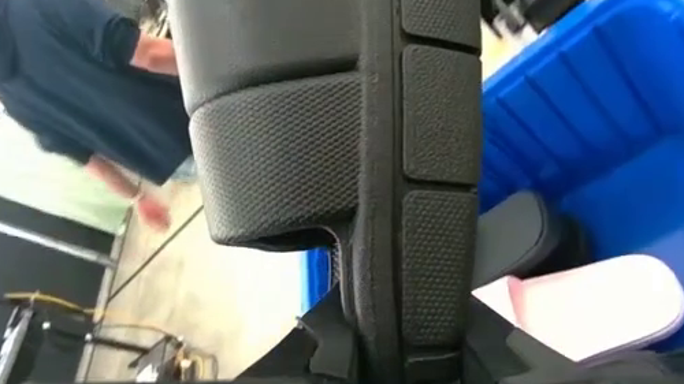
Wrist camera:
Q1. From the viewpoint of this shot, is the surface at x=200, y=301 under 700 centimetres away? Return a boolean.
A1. True

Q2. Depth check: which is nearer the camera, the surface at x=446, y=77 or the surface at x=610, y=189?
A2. The surface at x=446, y=77

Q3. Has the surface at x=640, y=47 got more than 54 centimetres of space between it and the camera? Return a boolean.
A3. False

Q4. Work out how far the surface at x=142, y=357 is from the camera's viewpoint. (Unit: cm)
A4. 320.7 centimetres

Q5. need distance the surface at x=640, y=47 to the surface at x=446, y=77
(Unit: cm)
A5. 40.4 centimetres

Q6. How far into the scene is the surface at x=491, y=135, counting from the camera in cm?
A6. 45.2 centimetres

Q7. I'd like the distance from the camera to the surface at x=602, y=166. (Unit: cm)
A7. 48.4 centimetres

